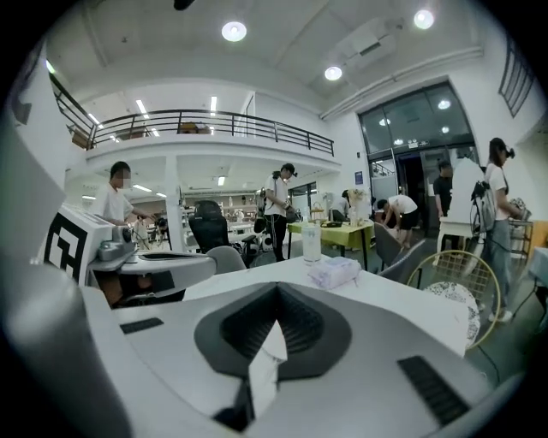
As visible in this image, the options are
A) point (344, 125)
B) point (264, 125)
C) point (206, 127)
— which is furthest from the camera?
point (344, 125)

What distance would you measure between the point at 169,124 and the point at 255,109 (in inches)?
103.56

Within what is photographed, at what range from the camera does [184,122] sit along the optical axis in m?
2.51

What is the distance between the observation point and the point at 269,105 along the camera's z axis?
3660 mm

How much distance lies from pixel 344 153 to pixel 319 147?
1.04m

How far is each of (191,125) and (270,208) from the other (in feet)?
10.79

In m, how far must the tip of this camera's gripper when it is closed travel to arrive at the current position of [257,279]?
0.46

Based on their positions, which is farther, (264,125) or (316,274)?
(264,125)

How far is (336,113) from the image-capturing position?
4.25m

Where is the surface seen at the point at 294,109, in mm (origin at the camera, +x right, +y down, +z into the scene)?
(673, -4285, 4104)

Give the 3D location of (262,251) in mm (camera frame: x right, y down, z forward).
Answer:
(-359, 820, 3184)

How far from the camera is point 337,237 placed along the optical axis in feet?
4.55

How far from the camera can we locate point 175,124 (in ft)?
8.34

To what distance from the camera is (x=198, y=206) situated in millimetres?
1150

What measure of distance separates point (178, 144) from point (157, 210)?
5.41m

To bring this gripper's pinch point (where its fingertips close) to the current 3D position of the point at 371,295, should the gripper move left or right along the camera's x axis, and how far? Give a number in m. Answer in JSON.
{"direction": "right", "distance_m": 0.306}

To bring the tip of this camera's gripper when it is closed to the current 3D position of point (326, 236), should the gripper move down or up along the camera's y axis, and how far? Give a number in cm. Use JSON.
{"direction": "down", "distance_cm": 15.9}

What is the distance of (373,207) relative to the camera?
12.565ft

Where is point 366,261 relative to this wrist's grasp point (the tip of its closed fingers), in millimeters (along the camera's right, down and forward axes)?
(1353, 581, 1572)

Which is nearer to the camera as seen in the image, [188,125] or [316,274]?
[316,274]

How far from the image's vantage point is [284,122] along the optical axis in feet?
12.85

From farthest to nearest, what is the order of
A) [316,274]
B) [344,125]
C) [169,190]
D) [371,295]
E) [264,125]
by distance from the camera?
[344,125]
[264,125]
[169,190]
[316,274]
[371,295]

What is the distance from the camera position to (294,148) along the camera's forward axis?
3.70m

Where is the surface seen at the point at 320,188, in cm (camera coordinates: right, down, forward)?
(209.7, -147.1, 591.8)

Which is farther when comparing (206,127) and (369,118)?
(369,118)

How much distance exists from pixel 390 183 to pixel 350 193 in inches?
57.33

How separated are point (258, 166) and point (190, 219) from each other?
10.967 ft
